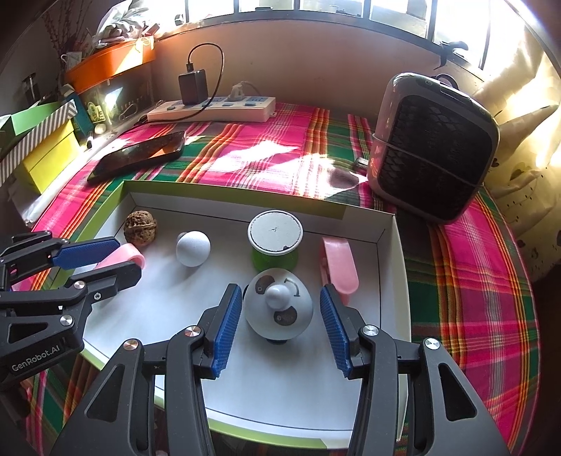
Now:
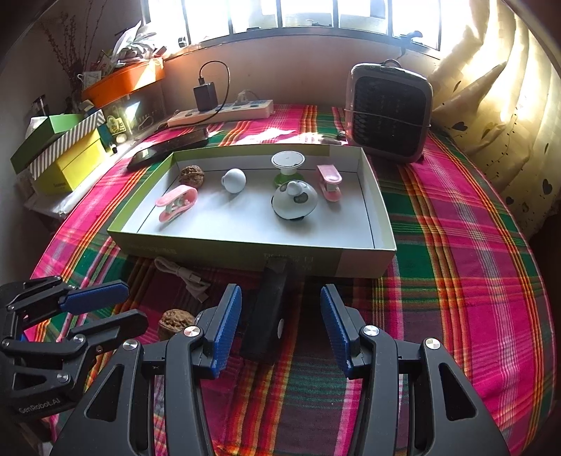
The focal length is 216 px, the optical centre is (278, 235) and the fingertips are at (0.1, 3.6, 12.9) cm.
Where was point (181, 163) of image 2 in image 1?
[135, 196]
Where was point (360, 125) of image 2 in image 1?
[393, 167]
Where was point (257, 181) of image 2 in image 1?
[229, 246]
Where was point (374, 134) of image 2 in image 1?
[409, 184]
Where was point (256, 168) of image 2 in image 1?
[231, 218]
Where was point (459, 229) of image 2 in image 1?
[482, 337]
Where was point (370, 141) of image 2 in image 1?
[401, 191]
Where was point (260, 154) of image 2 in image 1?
[238, 202]
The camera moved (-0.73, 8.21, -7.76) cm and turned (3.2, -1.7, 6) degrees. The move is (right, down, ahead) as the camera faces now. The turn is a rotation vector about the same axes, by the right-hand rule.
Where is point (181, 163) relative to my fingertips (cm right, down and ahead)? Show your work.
Match in image 1: (135, 196)
Lens distortion: too large to triangulate
Depth: about 26.0 cm
Right of the camera: about -13.1 cm
Down from the camera: about -9.7 cm
Offset = (right, down, depth) - fingertips = (-13.1, -9.7, 26.0) - (0.1, 3.6, 12.9) = (-13.2, -13.3, 13.1) cm
Between the fingers? no
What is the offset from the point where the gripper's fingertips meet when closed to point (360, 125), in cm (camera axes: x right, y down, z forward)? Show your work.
Match in image 1: (393, 167)
Lens distortion: too large to triangulate
Depth: about 24.3 cm
Right of the camera: about 10.8 cm
Down from the camera: about -14.4 cm
Offset = (right, down, depth) - fingertips = (10.8, -14.4, 24.3) - (0.1, 3.6, 12.9) = (10.7, -18.0, 11.4) cm
Between the fingers? no
